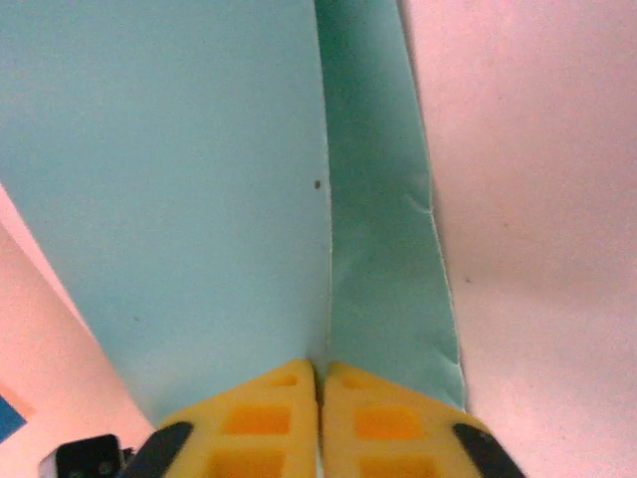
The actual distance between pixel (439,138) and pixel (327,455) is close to 5.6 centimeters.
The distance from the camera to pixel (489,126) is 6.5 centimeters.
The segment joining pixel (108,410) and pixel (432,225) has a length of 74.1 centimeters.
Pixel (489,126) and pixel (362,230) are 4.0 centimeters apart.
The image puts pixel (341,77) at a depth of 8.0 centimeters.
